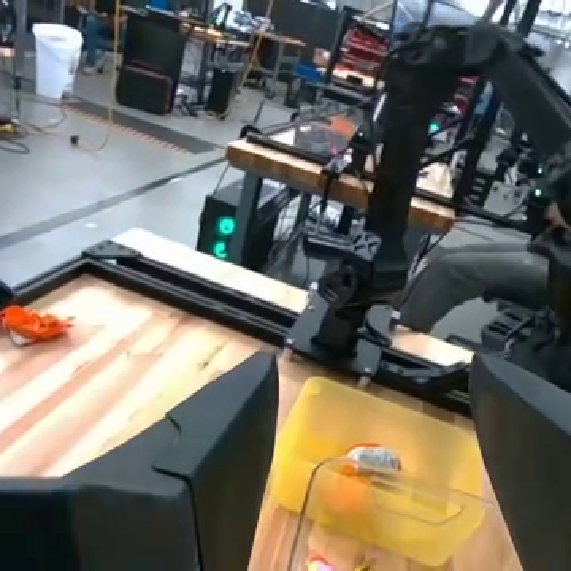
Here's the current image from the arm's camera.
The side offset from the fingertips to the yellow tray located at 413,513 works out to 2.2 in to the right.
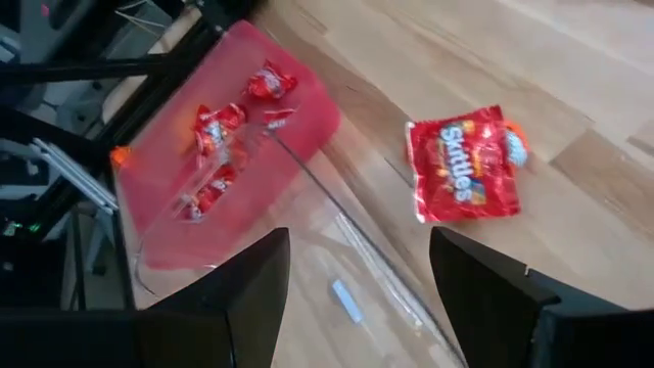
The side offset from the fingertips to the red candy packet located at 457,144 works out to 3.3 in to the right.
